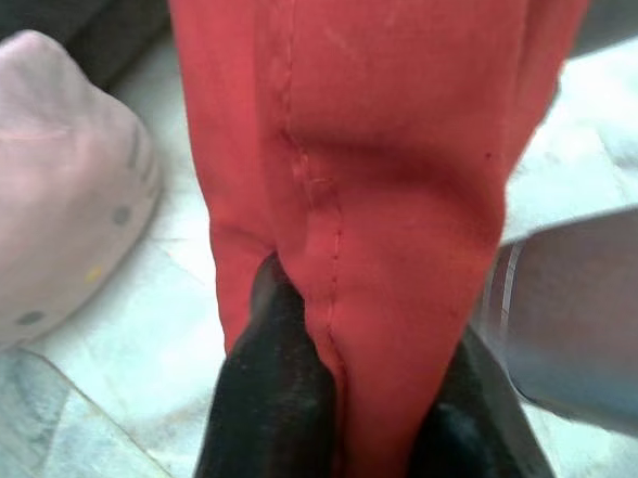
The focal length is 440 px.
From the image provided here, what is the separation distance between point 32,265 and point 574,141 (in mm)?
867

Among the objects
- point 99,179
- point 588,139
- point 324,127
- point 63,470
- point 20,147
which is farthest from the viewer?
point 588,139

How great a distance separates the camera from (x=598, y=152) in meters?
0.78

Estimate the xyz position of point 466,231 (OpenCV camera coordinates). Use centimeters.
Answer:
(1.9, -0.1, 5.7)

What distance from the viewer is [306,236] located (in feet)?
0.19

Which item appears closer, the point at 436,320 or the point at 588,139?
the point at 436,320

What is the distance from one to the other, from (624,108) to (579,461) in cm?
60.3

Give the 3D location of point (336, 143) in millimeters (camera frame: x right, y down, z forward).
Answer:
(2, -12, 54)

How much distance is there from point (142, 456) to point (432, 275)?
0.74 m

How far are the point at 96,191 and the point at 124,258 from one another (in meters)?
0.18

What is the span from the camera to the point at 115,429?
668 mm

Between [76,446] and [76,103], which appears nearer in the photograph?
[76,103]

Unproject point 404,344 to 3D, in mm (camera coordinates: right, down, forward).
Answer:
(11, 13, 55)

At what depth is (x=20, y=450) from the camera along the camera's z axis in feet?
2.18

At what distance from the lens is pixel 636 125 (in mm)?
786

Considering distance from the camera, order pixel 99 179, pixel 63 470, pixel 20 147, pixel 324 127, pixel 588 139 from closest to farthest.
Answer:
pixel 324 127 → pixel 20 147 → pixel 99 179 → pixel 63 470 → pixel 588 139

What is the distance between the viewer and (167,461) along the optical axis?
660 mm

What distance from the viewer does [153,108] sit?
2.499 feet

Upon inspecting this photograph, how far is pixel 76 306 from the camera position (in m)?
0.67

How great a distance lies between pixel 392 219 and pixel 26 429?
0.82 metres

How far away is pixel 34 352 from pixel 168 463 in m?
0.28

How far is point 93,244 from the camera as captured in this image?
607 millimetres

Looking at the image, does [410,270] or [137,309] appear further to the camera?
[137,309]
